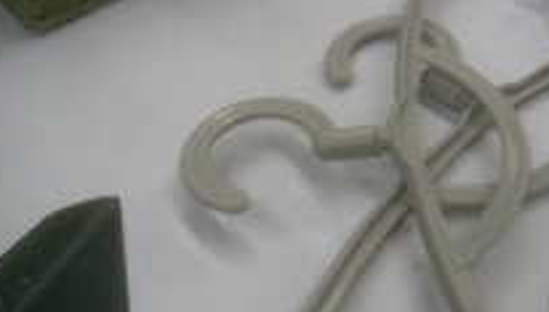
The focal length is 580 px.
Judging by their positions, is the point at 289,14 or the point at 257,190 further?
the point at 289,14

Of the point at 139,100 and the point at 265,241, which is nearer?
the point at 265,241

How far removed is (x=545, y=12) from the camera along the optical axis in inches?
11.90

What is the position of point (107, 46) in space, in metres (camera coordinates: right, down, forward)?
(-0.095, -0.062, 0.338)

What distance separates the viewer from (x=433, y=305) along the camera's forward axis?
7.69 inches

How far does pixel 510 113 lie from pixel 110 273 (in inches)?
7.57

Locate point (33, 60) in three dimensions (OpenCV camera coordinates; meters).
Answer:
(-0.138, -0.055, 0.338)

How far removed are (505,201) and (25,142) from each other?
223 mm

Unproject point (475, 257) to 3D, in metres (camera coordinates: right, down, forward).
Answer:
(0.067, 0.034, 0.189)

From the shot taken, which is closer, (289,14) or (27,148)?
(27,148)

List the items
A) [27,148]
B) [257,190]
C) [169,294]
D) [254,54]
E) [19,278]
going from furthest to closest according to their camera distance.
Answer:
[254,54] → [27,148] → [257,190] → [169,294] → [19,278]

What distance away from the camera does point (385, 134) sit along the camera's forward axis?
226 millimetres

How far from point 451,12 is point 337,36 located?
6.3 cm

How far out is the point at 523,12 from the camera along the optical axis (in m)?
0.305

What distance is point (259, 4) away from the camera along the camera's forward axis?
347mm

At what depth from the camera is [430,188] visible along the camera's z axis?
0.210m

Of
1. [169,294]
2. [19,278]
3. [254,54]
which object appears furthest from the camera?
[254,54]

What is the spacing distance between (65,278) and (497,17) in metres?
0.284

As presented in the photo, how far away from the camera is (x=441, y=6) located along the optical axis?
32.0 cm

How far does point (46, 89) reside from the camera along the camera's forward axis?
0.318 metres

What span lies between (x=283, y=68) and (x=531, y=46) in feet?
0.403

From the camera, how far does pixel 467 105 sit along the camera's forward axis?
10.00 inches
